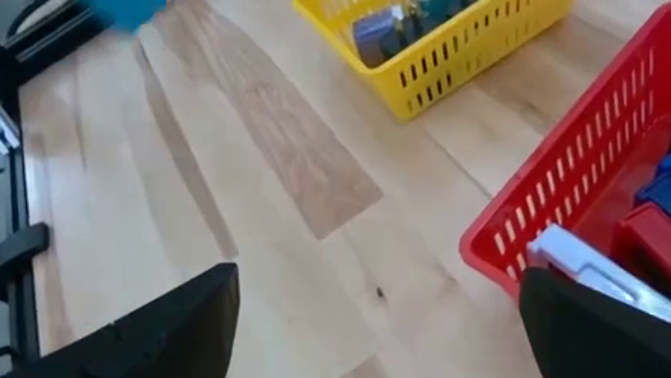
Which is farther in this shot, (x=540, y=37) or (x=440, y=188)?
(x=540, y=37)

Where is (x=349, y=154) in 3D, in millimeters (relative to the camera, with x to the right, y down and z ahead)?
(9, -21, 308)

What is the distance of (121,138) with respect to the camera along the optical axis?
0.408 meters

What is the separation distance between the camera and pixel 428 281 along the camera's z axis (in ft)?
0.792

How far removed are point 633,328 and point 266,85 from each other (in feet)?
1.098

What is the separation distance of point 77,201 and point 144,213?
7.5 cm

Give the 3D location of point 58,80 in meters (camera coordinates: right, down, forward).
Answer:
(-0.288, -0.112, 0.510)

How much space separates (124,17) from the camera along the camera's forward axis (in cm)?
19.2

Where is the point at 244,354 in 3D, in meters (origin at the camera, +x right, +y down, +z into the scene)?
(-0.048, 0.086, 0.254)

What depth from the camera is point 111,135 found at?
1.365 ft

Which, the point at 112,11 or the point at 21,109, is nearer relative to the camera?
the point at 112,11

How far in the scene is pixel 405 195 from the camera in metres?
0.275

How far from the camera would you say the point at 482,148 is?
0.904ft

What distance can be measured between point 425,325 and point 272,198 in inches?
5.05

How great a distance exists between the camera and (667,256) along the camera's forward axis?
0.576 feet

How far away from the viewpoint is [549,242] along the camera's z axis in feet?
0.625

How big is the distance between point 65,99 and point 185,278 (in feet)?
0.953

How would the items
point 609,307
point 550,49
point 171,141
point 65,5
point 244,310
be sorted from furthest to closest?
point 65,5, point 171,141, point 550,49, point 244,310, point 609,307

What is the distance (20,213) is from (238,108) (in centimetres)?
20.1

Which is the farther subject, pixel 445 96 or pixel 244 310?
pixel 445 96

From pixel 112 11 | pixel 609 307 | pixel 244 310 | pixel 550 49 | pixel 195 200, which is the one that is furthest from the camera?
pixel 195 200

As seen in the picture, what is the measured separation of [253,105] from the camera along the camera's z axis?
37.1 cm

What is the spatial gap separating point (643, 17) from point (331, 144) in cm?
19.9
